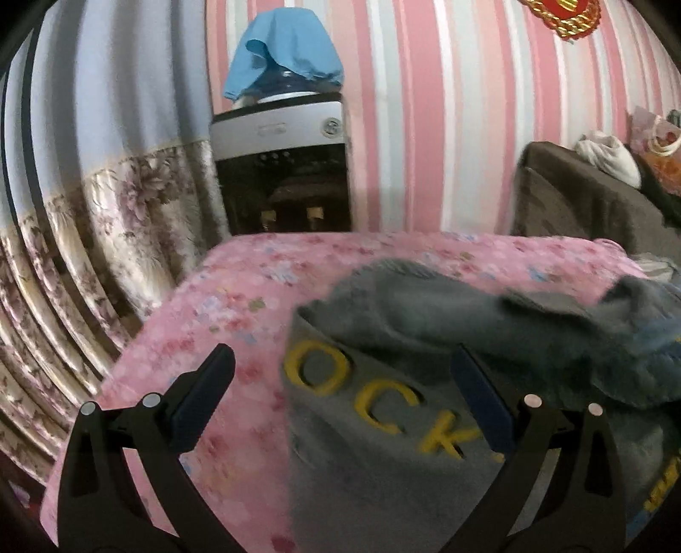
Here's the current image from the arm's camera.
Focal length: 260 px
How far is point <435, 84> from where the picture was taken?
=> approx. 0.686 m
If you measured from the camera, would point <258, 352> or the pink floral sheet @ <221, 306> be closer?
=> point <258, 352>
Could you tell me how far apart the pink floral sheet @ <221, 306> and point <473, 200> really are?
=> approx. 0.941 m
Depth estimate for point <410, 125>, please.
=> approx. 0.786 m
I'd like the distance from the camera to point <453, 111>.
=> approx. 0.730 m
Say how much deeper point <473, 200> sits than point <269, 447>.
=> approx. 0.721 m
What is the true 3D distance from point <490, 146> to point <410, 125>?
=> approx. 0.312 m
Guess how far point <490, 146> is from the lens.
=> approx. 0.770 m
